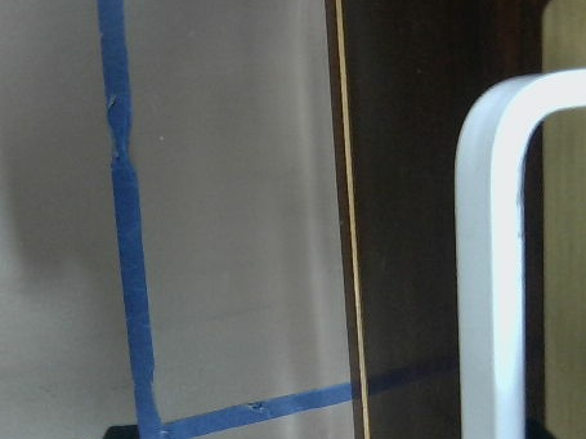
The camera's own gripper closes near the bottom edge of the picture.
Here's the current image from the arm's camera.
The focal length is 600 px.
Estimate the sideways and vertical offset of the pale bent handle at (501, 122) from the gripper's line of sight. In cm, please. Roughly is fine. Leave out the unit. Positive means right and up.
4, 8
